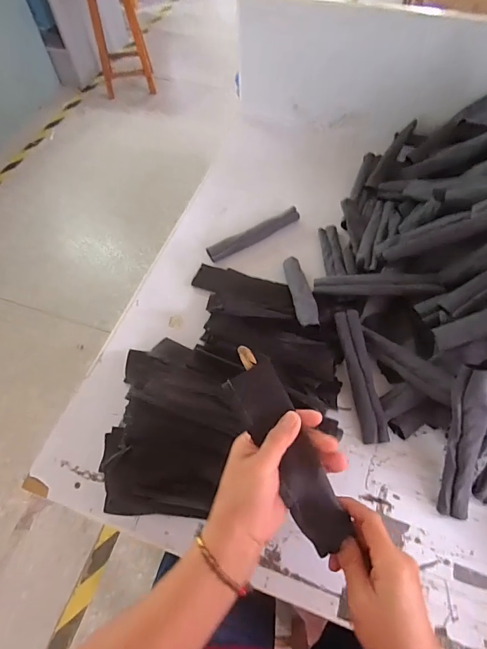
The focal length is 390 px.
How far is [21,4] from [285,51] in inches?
81.94

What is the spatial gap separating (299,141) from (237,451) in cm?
75.8

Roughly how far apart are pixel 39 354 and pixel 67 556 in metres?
0.775

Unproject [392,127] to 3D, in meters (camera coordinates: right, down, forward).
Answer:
(0.323, -0.428, 0.851)

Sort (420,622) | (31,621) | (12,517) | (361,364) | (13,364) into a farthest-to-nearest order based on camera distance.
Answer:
(13,364), (12,517), (31,621), (361,364), (420,622)

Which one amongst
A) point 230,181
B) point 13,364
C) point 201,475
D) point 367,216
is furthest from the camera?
point 13,364

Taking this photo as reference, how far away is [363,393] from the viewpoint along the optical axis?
0.547 metres

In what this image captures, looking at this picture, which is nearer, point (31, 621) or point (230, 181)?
point (230, 181)

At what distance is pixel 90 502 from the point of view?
20.04 inches

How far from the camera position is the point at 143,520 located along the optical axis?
50.0cm

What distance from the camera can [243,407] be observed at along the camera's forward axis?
380mm

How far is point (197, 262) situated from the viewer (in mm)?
707

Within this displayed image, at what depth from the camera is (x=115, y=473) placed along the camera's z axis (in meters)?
0.471

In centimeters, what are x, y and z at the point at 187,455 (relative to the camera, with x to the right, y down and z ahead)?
(-6.7, 15.5, 46.3)

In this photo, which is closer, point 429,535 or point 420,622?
point 420,622

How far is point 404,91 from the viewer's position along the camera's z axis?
0.819 metres

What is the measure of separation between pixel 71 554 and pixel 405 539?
105.4 centimetres

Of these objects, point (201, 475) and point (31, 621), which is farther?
point (31, 621)

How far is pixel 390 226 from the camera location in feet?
2.189

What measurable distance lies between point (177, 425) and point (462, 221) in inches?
17.72

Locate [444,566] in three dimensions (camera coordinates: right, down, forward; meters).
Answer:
(0.240, 0.289, 0.468)

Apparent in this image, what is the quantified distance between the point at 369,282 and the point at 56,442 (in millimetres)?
514

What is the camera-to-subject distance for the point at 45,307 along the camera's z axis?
1.655 metres
